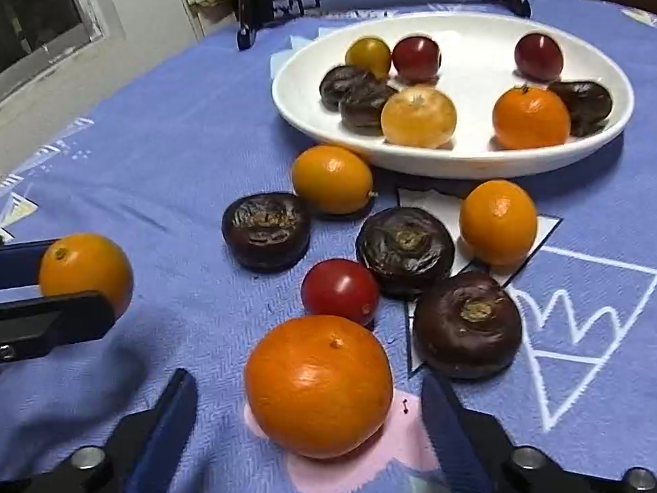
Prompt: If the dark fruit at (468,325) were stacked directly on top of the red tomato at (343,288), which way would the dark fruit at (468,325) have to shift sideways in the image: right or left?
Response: left

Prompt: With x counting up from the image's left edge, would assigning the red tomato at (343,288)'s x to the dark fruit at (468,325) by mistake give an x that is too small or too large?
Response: too small

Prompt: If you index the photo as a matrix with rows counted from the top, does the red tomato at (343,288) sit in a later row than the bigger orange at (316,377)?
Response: no

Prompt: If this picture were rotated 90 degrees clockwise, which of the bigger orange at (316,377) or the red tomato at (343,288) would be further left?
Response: the bigger orange

